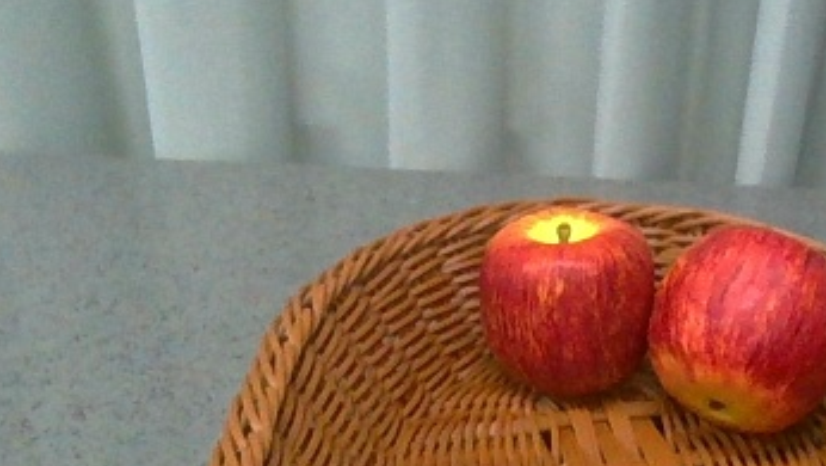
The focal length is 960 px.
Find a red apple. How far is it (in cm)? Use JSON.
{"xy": [566, 273], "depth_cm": 33.8}
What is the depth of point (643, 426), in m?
0.368
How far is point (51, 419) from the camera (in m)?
0.382
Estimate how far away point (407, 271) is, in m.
0.385
